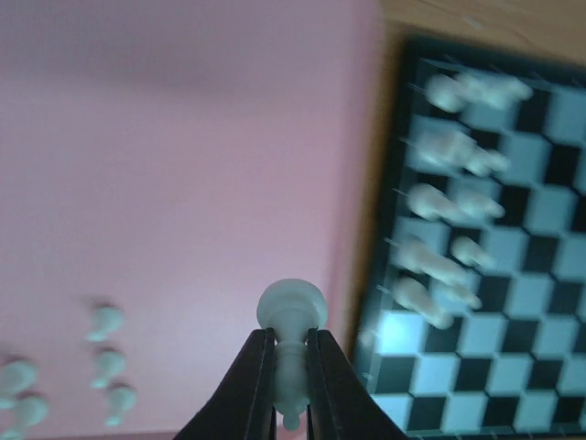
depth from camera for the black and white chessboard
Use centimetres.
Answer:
26.7
